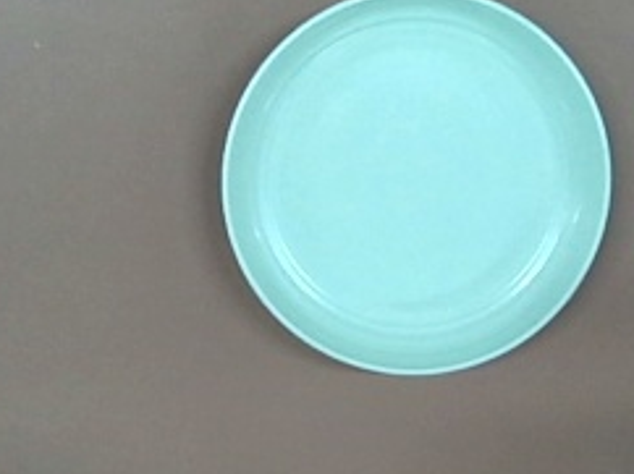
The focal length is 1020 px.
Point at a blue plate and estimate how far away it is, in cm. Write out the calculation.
Position in the image: (415, 168)
Endpoints: (223, 180), (609, 180)
Apparent size = 609 − 223 = 386 px
True size ≈ 19.8 cm
Distance = focal length × true size ÷ apparent size = 1020 × 19.8 ÷ 386 = 52.3 cm
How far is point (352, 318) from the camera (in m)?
0.547
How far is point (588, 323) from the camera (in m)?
0.556
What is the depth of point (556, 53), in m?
0.505
